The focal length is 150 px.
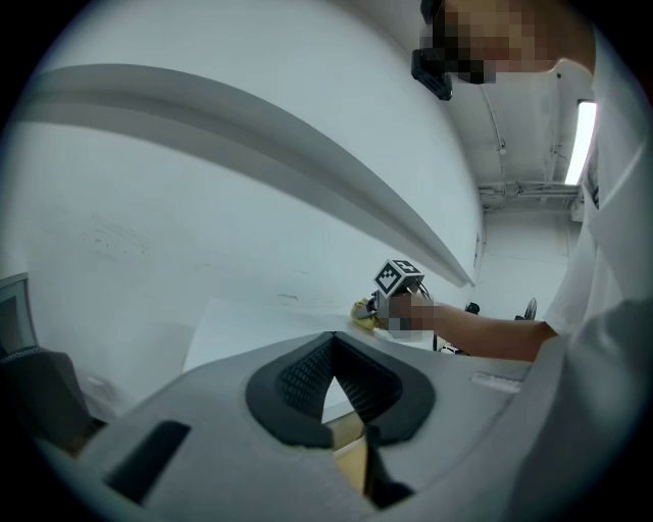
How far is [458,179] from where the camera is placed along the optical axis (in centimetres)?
108.9

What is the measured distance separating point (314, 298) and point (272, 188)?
43.9cm

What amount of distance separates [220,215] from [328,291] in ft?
1.577

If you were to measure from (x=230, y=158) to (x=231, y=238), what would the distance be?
0.855 feet

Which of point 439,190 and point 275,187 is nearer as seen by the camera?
point 275,187

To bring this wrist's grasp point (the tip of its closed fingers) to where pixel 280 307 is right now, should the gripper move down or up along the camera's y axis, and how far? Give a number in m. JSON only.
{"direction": "down", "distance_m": 0.120}

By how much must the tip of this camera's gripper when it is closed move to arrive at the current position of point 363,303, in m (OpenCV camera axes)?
(0.084, 0.064, 0.288)

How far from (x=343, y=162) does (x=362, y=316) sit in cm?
50.4

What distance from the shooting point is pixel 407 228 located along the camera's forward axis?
0.915 m

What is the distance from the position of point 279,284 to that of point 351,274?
0.332 meters

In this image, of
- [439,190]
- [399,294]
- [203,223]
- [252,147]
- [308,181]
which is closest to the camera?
[399,294]

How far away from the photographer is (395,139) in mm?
537

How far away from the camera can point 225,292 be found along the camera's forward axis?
42.5 centimetres

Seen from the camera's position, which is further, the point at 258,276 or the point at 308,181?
the point at 308,181

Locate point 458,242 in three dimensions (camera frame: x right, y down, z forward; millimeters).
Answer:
(1181, -160, 1157)

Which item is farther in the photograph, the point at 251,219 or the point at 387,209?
the point at 387,209

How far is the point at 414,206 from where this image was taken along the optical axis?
654 millimetres

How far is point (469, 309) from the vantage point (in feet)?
7.013

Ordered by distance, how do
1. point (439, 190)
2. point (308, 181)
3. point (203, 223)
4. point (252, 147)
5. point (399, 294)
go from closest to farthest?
1. point (399, 294)
2. point (203, 223)
3. point (252, 147)
4. point (308, 181)
5. point (439, 190)

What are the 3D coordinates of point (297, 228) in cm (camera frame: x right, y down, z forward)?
(-11.5, -11.1, 54.1)

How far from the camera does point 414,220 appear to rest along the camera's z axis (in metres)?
0.764

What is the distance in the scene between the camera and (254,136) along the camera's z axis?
0.411 m

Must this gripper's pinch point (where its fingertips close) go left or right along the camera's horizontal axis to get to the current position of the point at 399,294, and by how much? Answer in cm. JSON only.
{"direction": "right", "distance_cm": 14.4}

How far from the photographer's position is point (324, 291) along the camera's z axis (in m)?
0.628

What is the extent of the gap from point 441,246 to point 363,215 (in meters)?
0.735

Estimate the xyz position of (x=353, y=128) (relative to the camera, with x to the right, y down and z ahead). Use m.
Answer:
(0.081, -0.440, 0.421)

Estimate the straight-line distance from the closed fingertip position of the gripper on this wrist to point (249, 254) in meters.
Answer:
0.442
